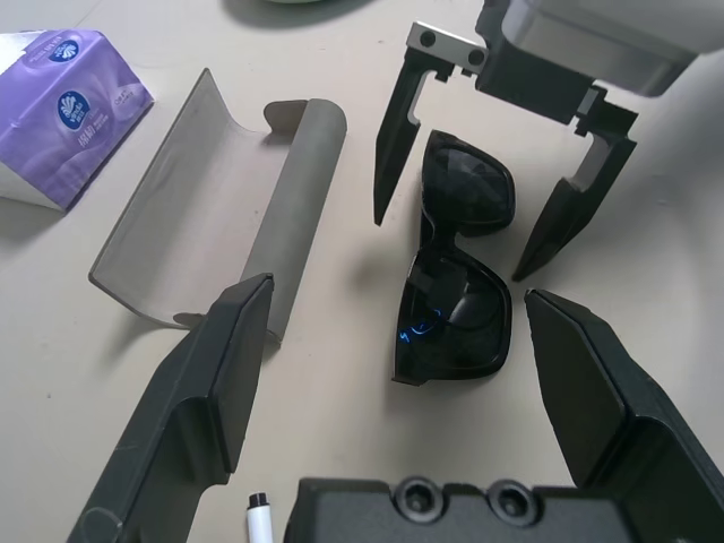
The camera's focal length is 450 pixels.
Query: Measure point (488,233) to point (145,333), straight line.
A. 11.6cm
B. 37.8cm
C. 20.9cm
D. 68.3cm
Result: C.
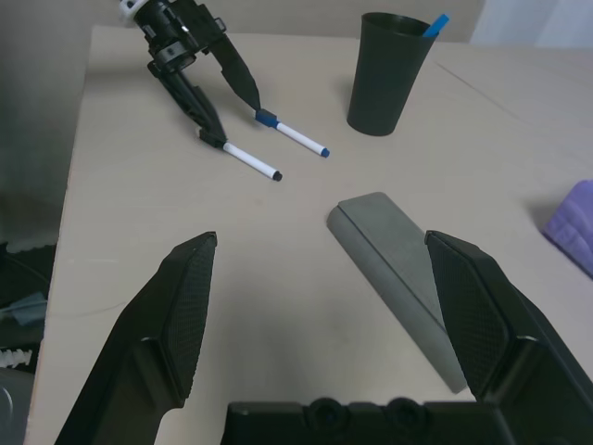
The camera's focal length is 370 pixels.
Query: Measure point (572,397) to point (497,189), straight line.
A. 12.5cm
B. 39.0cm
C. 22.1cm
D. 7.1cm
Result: B.
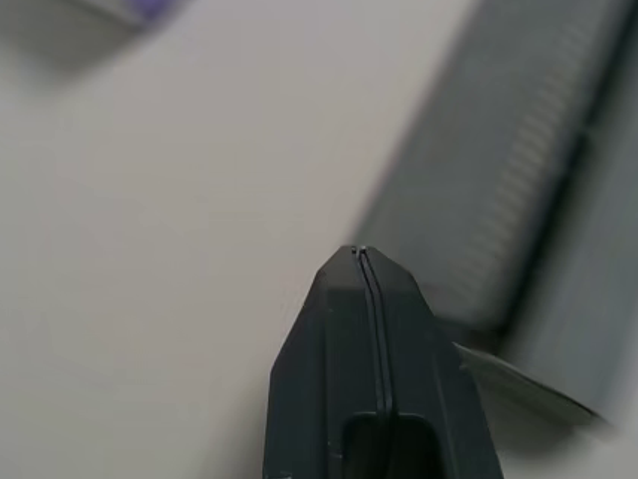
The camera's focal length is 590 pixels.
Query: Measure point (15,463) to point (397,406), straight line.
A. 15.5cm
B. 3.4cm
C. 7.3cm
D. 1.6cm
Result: A.
